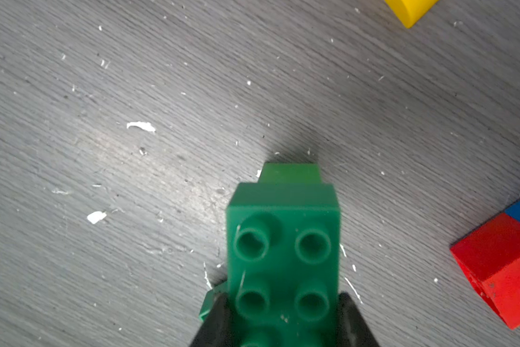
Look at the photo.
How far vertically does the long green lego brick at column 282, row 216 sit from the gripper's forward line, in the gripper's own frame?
up 3.3 cm
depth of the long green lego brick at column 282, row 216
8.1 cm
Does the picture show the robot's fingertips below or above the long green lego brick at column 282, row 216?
below
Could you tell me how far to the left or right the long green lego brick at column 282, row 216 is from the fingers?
left 0.3 cm
